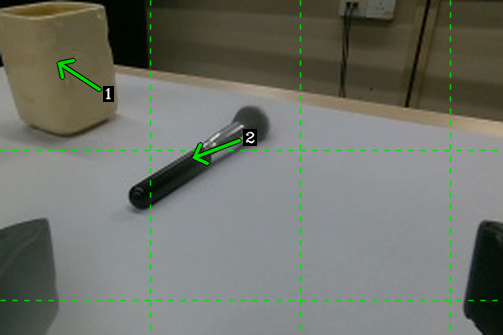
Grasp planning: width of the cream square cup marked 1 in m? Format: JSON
{"answer_m": 0.100}

